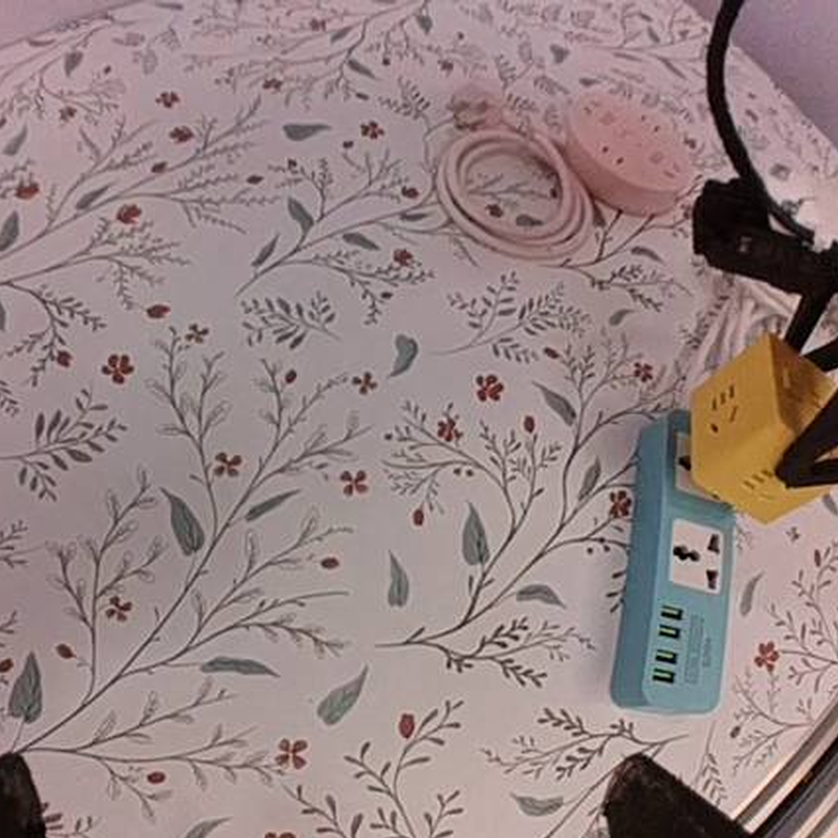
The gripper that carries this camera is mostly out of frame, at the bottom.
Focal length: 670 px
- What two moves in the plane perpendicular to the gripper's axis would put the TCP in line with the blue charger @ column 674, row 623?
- 170 mm to the right; 106 mm down
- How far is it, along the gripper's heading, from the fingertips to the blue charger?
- 167 mm
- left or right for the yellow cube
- right
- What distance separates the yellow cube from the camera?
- 246 mm
